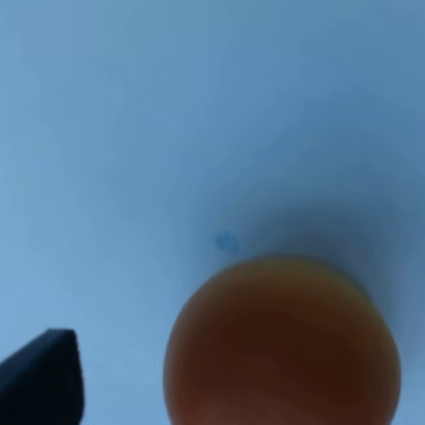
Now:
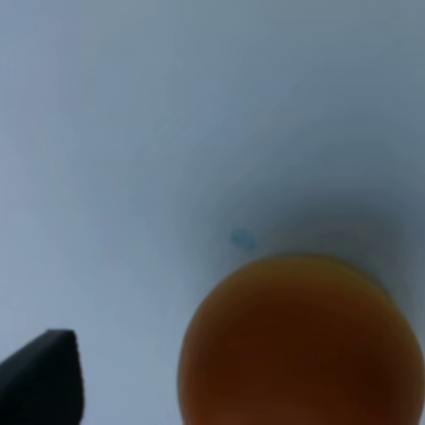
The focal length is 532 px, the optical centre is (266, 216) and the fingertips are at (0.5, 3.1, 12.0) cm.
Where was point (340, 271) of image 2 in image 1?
[319, 273]
